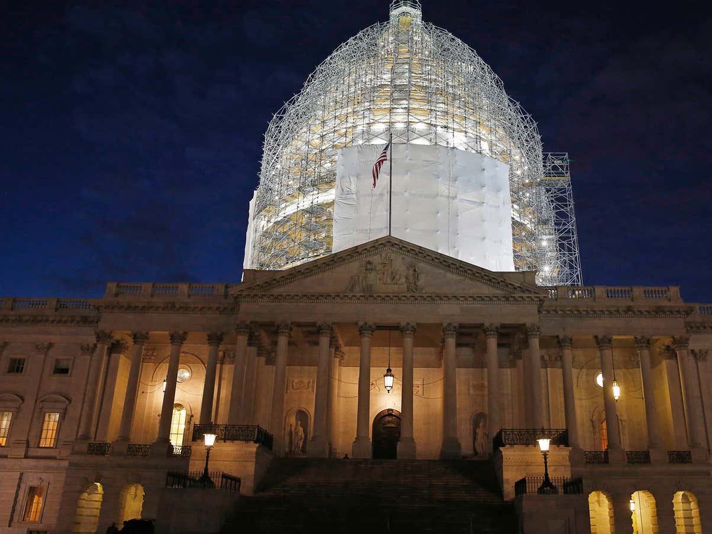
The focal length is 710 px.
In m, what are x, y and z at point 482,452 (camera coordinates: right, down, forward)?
(7.82, 11.44, 43.45)

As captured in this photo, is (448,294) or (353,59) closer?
(448,294)

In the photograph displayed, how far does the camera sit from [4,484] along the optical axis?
4492cm

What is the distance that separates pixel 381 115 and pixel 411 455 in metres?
29.6

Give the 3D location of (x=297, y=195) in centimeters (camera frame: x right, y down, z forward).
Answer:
(-457, -565, 5652)

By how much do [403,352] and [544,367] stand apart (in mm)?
10882

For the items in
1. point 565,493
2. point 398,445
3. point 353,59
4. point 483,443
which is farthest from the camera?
point 353,59

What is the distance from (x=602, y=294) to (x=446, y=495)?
56.6 feet

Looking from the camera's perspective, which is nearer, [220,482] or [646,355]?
[220,482]

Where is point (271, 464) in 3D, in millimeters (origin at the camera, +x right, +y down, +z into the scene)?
(-4229, 9924, 36142)

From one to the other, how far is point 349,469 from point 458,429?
496 inches

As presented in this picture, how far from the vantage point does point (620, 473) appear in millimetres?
38278

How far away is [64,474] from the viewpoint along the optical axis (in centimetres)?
4394

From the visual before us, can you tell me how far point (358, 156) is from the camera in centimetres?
5288

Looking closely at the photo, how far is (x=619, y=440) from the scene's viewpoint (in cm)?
3926

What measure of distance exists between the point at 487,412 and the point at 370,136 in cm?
2314

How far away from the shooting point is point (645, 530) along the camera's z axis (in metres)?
39.3

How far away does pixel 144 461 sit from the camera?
40877 millimetres

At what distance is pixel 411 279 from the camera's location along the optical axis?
40.3 meters

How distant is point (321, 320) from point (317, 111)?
24.0 metres

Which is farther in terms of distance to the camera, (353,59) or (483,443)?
(353,59)

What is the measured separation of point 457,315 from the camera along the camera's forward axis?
39646mm

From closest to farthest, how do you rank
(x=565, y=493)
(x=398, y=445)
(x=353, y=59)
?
(x=565, y=493)
(x=398, y=445)
(x=353, y=59)
